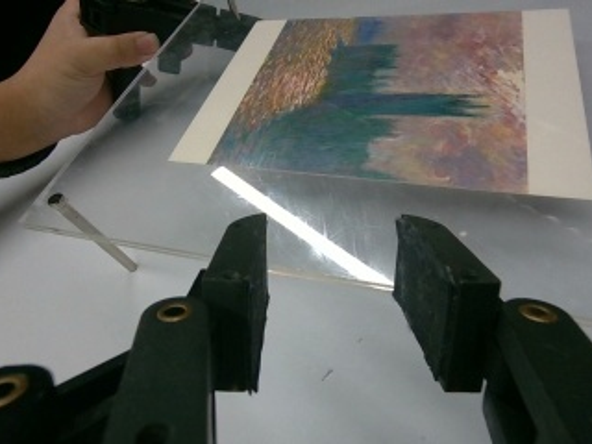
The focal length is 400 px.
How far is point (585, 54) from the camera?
0.227 m

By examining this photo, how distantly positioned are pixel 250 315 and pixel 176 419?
2.6cm

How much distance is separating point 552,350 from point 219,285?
0.180ft

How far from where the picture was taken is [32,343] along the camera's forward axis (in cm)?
23.8

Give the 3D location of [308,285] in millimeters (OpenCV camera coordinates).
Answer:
(6, 31, 194)

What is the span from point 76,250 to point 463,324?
28.0 centimetres

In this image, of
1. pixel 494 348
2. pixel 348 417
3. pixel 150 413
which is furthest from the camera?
pixel 348 417

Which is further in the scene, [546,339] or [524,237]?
[524,237]

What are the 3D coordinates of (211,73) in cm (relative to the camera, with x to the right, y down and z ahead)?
(-6.5, -11.6, 31.3)

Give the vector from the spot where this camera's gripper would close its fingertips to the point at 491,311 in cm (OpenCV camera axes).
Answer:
(2.6, 1.0, -4.0)

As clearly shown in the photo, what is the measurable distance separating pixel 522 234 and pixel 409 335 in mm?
66

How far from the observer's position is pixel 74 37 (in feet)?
0.973

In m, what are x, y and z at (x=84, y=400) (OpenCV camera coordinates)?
(-0.034, 0.029, 0.065)

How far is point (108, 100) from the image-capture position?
34.5 cm

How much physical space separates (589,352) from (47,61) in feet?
1.174

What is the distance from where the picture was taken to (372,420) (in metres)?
0.146

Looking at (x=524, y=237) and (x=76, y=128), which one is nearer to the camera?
(x=524, y=237)

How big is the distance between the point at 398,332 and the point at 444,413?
0.034 m

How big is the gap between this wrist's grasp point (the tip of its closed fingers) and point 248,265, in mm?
40

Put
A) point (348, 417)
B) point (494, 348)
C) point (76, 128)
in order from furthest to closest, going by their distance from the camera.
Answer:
point (76, 128)
point (348, 417)
point (494, 348)

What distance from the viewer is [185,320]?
68 millimetres

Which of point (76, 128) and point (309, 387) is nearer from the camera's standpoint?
point (309, 387)

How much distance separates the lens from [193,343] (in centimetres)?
6.3

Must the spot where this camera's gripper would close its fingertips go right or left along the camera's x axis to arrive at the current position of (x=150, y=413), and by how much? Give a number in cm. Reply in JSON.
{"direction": "left", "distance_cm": 2.8}

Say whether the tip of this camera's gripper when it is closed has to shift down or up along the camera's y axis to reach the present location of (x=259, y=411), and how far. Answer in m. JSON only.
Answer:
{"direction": "down", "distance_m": 0.071}

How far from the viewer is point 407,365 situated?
15.4 centimetres

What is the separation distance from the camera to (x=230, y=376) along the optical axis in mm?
75
